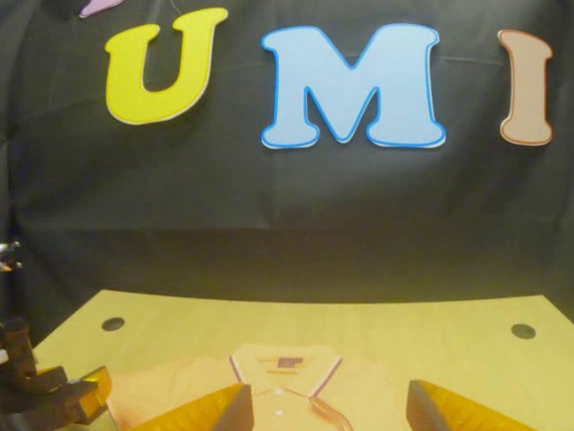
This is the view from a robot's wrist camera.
In the real scene, the surface at column 317, row 56 and the surface at column 471, row 384 are separated by 69.1 cm, point to point.
Measured from the camera, the surface at column 162, row 299 is 65.3 cm away.
Straight-line distance, the surface at column 382, row 381 to the surface at column 325, row 330: 16.3 cm.
The surface at column 325, row 330 appears at a camera distance of 53.6 cm.
Looking at the surface at column 317, row 56 and the surface at column 382, row 381, what sits nearer the lens is the surface at column 382, row 381.
The image puts the surface at column 471, row 384 at a depth of 35.2 cm.
Looking through the camera, the surface at column 401, row 296 is about 62.3 cm away.
